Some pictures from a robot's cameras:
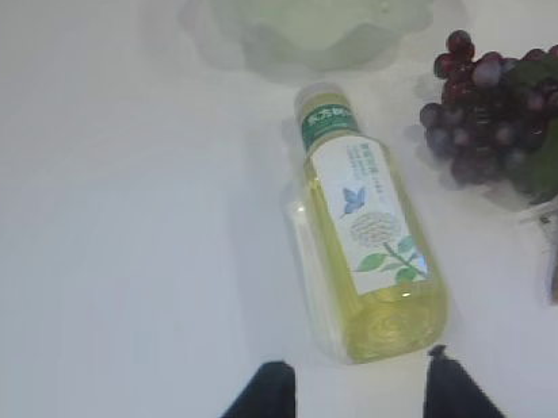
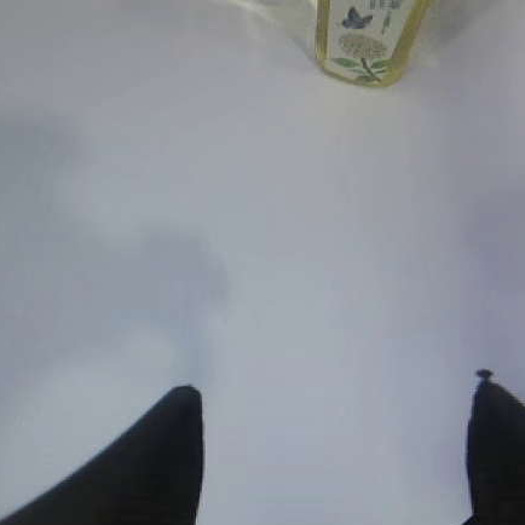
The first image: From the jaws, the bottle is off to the right as seen in the photo.
